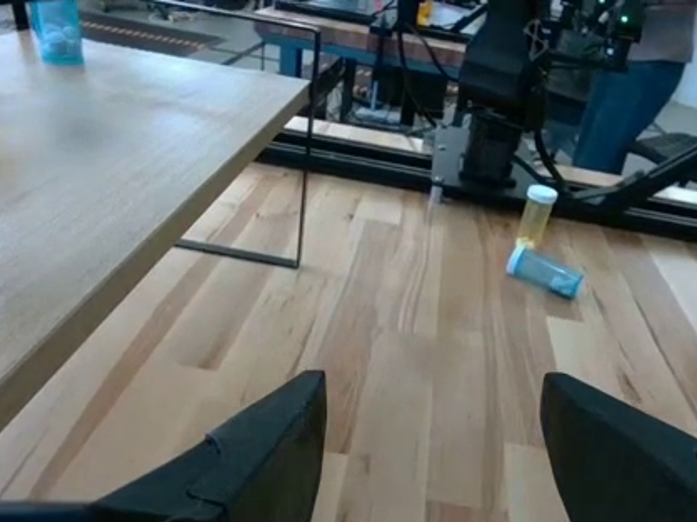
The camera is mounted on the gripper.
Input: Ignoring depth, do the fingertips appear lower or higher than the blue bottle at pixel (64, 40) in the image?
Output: lower
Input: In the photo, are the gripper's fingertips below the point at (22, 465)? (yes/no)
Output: no
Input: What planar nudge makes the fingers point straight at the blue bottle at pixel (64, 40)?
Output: left by 20.2 cm, up by 9.3 cm
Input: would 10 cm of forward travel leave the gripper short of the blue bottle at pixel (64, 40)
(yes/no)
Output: yes
